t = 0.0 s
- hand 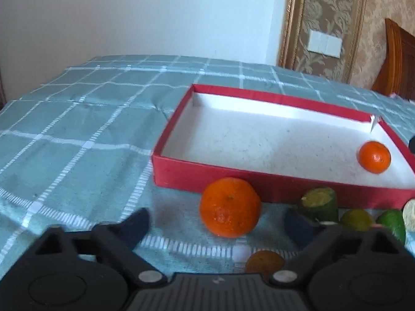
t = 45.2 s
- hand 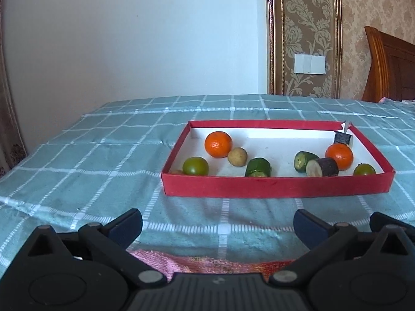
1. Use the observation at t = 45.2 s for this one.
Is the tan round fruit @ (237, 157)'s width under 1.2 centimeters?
No
